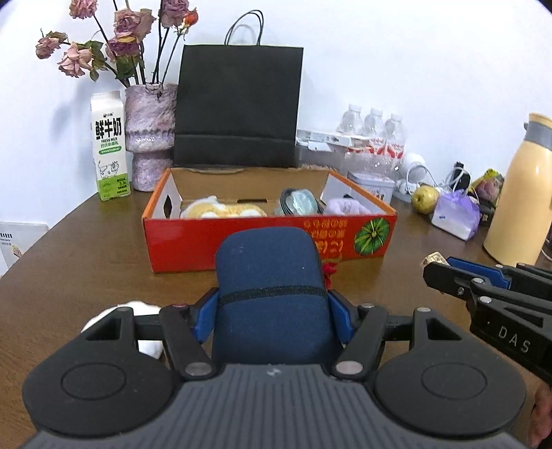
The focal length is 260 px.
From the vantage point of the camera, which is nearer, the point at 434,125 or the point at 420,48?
the point at 420,48

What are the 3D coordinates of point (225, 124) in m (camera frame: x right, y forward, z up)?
(-0.100, 0.487, 0.215)

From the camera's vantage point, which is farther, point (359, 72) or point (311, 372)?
point (359, 72)

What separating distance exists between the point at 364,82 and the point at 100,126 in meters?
0.629

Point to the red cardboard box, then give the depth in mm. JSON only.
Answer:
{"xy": [187, 245], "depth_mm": 273}

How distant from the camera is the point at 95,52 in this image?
13.84 inches

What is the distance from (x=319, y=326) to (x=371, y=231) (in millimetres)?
238

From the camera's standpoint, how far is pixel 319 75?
0.549m

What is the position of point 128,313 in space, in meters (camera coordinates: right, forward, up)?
(-0.057, 0.085, -0.032)

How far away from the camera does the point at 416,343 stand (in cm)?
6.9

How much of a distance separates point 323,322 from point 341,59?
0.640 meters

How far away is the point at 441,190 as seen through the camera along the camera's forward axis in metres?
0.578

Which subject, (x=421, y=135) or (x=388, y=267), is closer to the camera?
(x=388, y=267)

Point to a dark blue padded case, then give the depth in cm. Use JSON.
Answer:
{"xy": [271, 276], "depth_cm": 14.5}

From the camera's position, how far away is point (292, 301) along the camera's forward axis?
5.20 inches

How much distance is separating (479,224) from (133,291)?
77.0 cm

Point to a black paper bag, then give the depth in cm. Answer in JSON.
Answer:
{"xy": [238, 107], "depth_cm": 47.4}

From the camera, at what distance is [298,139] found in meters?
0.528

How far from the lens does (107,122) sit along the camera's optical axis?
41.0cm

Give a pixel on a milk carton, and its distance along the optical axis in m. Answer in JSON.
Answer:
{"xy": [109, 145], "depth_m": 0.433}

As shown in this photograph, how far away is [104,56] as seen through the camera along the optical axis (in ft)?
1.315
